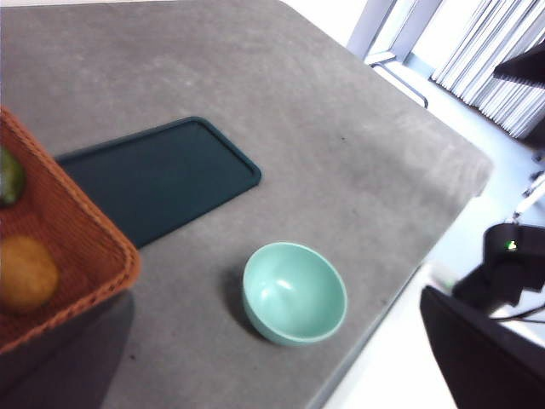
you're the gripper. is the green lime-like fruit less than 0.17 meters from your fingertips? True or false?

False

